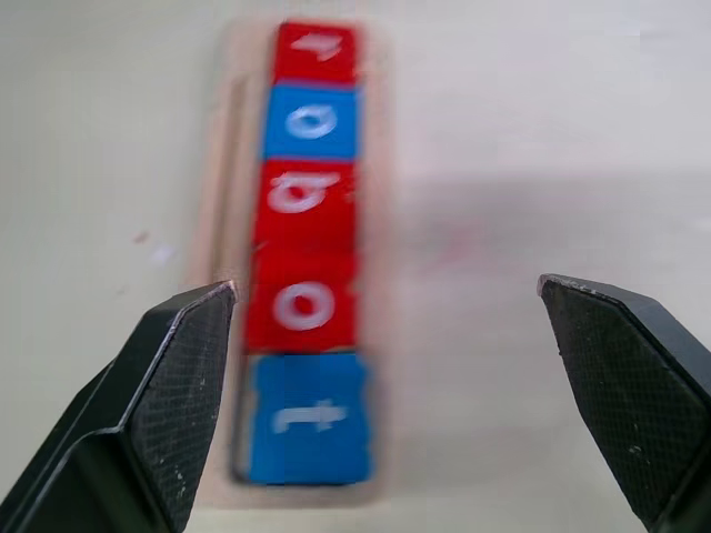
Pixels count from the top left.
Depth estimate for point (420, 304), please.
Approx. 136mm.

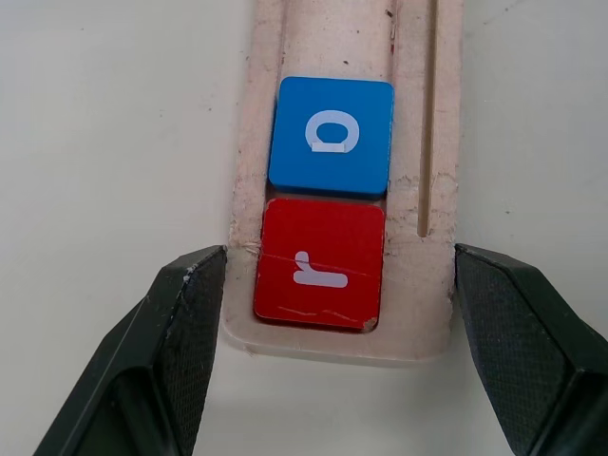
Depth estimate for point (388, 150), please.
Approx. 100mm.

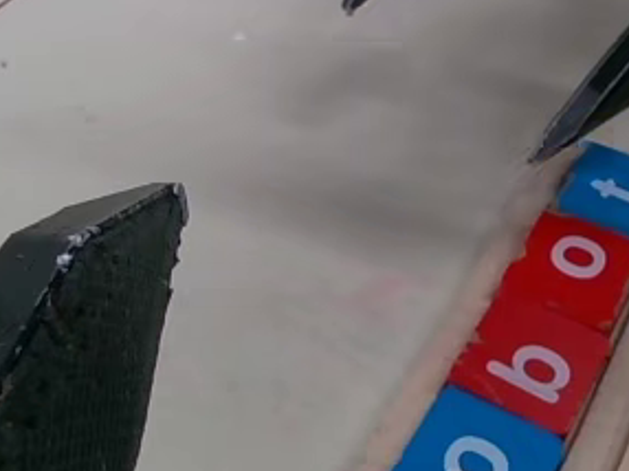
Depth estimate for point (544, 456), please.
Approx. 197mm.

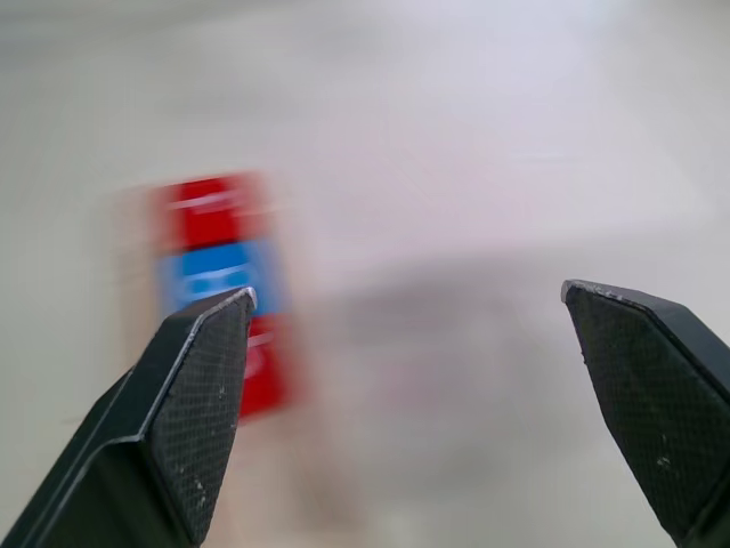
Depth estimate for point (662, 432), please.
Approx. 69mm.

